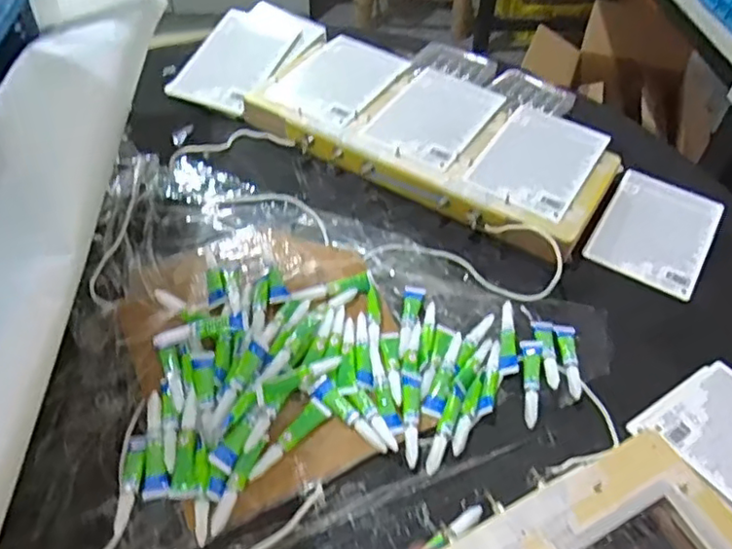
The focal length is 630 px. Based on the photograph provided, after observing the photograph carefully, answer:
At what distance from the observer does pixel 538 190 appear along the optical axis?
0.672 metres

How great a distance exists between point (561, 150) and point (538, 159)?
0.099 feet

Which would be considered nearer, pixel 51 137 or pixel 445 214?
pixel 51 137

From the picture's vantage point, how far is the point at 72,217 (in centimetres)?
45.0

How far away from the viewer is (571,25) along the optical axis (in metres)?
2.476

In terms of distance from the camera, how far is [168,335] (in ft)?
1.802

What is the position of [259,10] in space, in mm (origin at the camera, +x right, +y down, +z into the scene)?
(-149, -369, 881)

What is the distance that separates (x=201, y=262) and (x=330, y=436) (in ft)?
0.756

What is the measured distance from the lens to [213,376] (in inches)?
20.76

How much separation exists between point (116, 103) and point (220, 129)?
8.85 inches

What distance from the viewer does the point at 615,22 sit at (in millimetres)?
2453

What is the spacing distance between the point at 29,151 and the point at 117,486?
0.256 metres

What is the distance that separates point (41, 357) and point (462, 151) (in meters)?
0.484

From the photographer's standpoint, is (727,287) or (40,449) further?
(727,287)

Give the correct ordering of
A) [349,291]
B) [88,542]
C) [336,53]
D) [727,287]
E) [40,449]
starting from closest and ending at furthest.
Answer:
[88,542], [40,449], [349,291], [727,287], [336,53]

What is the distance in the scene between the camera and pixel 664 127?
1.474m

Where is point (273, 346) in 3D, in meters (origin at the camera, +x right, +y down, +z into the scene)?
(-0.081, 0.062, 0.549)

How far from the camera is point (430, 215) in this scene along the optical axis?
27.62 inches

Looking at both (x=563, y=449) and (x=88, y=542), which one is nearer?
(x=88, y=542)

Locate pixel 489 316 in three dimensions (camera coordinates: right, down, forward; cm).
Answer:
(11.7, 4.0, 59.5)

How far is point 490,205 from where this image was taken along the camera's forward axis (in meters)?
0.655

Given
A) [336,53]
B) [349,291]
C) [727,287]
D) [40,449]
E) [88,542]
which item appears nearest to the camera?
[88,542]

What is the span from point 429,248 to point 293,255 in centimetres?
14.6
